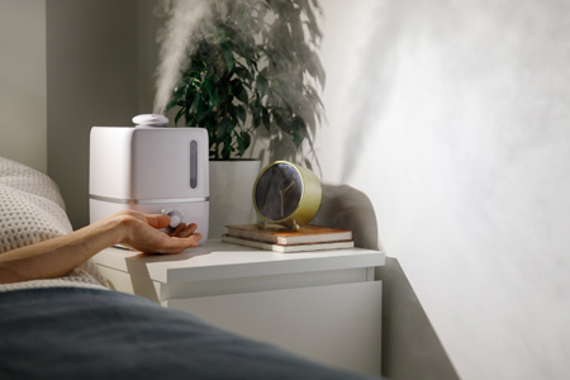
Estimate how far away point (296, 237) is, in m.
1.791
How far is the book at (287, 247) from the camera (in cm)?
177.6
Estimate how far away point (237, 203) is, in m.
2.076
